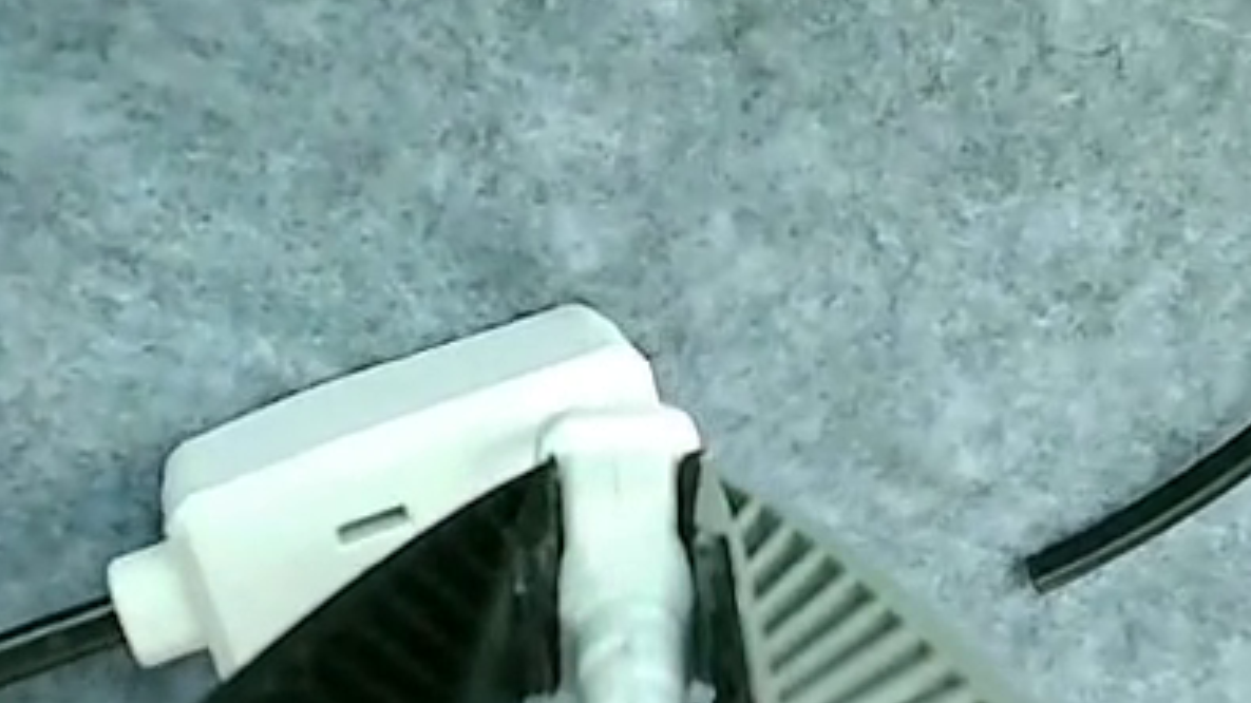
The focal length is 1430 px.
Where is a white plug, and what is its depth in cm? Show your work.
Pixel: (296, 498)
Edge pixels: (119, 615), (595, 313)
Apparent size = √((595 − 119)² + (615 − 313)²) = 564 px
Physical size ≈ 5.5 cm
Depth = focal length × physical size ÷ apparent size = 1430 × 5.5 ÷ 564 = 13.9 cm
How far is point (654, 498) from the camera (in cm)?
13.1
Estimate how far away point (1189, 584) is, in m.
0.184
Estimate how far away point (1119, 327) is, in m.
0.171
